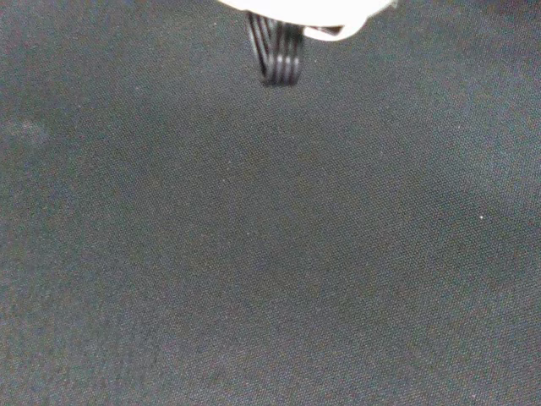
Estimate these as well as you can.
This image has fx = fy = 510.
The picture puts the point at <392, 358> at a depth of seventeen centimetres.
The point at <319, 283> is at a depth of eighteen centimetres.
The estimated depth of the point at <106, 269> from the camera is eighteen centimetres.
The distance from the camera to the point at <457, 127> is eighteen centimetres.
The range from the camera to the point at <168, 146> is nineteen centimetres.
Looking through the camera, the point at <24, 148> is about nineteen centimetres away.
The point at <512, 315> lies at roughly seventeen centimetres from the camera.
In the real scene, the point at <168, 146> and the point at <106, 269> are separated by five centimetres, point to point.
